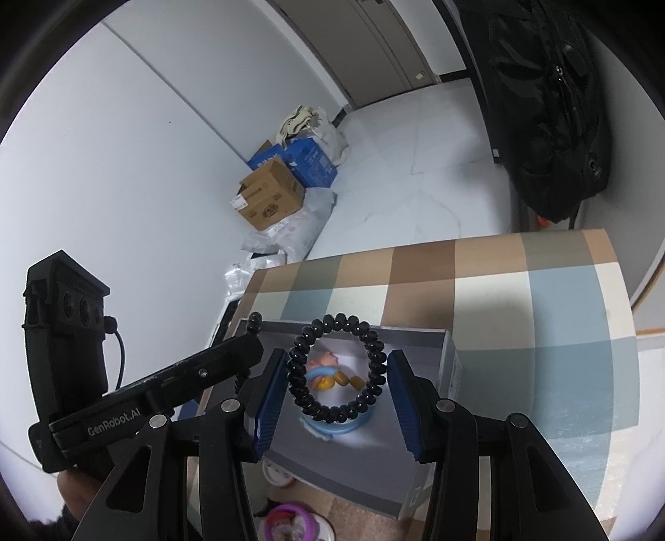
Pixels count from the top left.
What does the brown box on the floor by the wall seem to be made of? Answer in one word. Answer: Cardboard
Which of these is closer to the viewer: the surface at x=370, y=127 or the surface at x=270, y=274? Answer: surface at x=270, y=274
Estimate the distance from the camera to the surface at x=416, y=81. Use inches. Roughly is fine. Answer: 62
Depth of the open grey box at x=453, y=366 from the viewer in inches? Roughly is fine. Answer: 5
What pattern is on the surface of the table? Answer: It has a checked pattern of brown, tan, cream and grey-blue blocks.
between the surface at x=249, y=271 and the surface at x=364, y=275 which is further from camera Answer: surface at x=249, y=271
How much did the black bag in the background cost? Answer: I can't tell what the bag cost from this photo.
